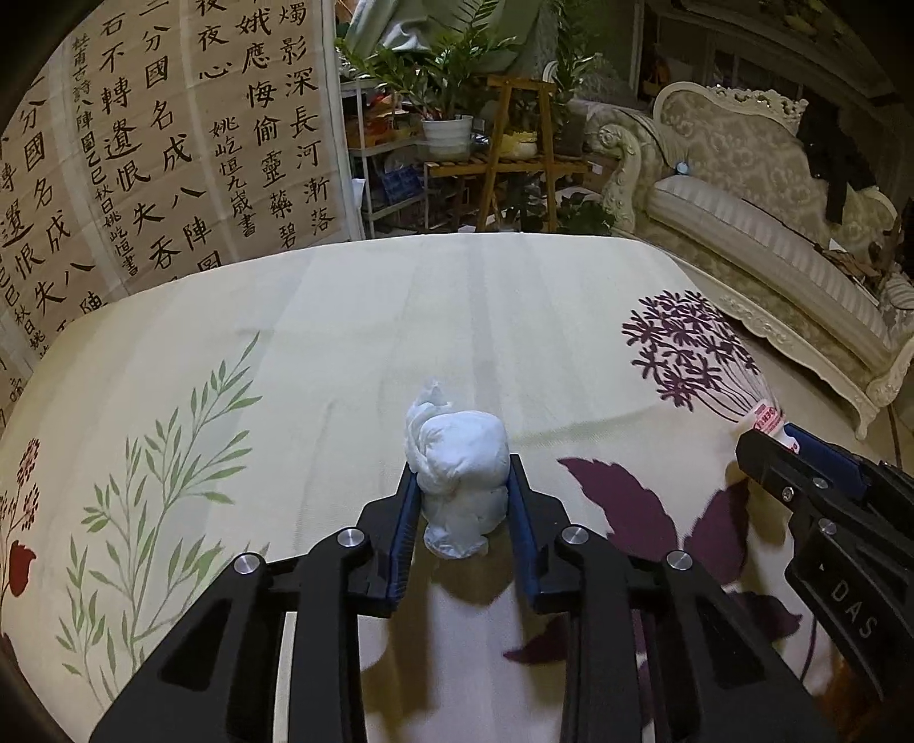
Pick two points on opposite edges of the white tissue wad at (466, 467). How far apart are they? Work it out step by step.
Physical size ≈ 2.8 cm
Edge pixels: (416, 474), (509, 462)
Apparent size = sqrt((509 - 416)^2 + (474 - 462)^2) = 94 px
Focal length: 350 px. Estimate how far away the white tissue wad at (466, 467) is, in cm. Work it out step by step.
Depth = focal length * physical size / apparent size = 350 * 2.8 / 94 = 10.4 cm
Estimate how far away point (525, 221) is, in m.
1.127
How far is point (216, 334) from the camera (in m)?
0.198
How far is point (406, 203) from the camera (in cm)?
117.9
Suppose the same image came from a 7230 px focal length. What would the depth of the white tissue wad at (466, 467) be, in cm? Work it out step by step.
Depth = focal length * physical size / apparent size = 7230 * 2.8 / 94 = 215.4 cm
